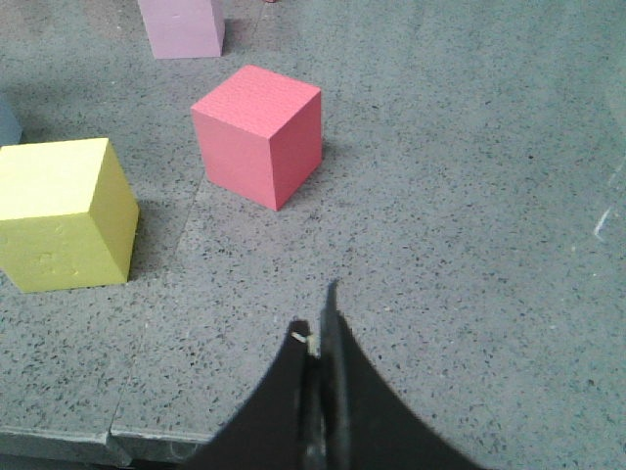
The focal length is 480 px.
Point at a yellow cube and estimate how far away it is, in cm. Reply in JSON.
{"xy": [68, 205], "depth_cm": 24.4}
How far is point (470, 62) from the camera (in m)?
0.45
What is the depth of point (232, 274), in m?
0.29
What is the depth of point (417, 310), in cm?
27.1
